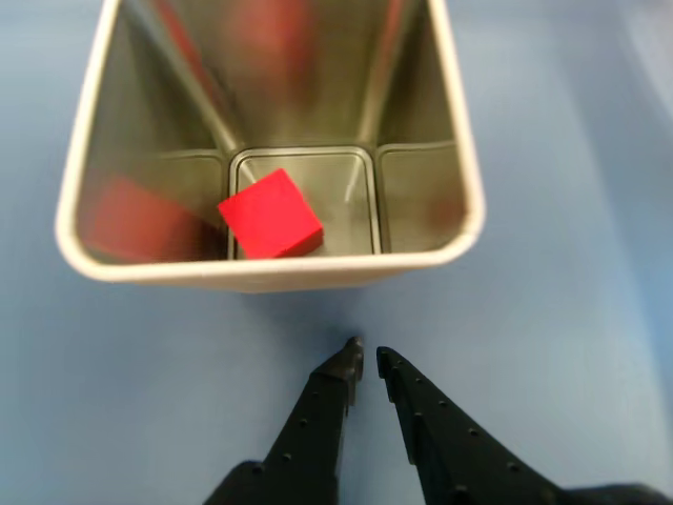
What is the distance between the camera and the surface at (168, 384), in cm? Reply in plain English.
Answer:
Along the camera's viewing axis, the surface at (168, 384) is 14.1 cm out.
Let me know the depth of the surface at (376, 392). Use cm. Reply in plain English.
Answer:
The surface at (376, 392) appears at a camera distance of 14.5 cm.
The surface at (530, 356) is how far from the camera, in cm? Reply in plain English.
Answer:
The camera sees the surface at (530, 356) at a depth of 14.6 cm.
